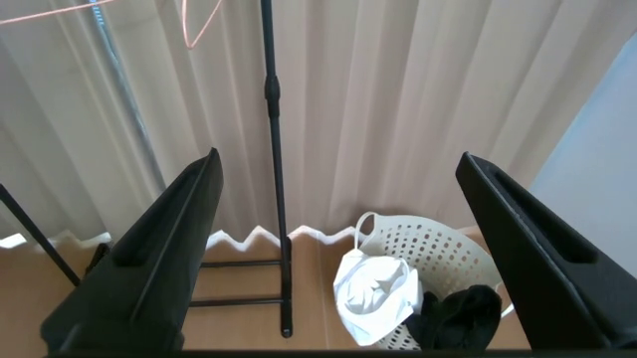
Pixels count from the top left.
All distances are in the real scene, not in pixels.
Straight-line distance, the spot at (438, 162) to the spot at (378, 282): 0.51 metres.
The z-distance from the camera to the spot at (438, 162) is 1.17 metres.
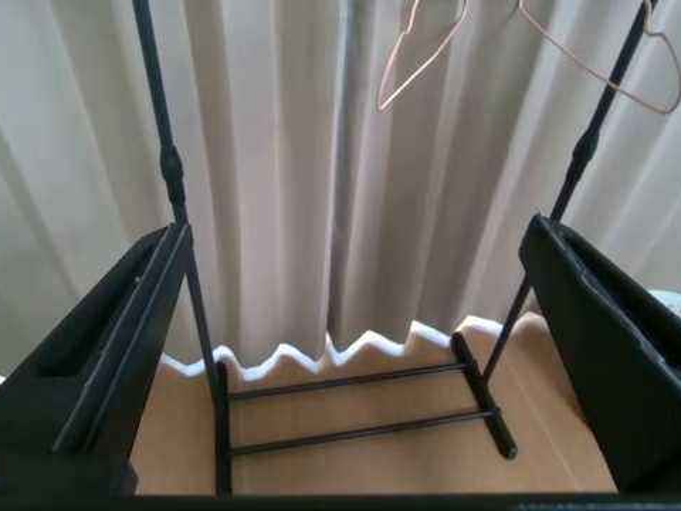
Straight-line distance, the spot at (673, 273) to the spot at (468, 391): 0.81 metres.
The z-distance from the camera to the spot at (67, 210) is 0.94 metres.
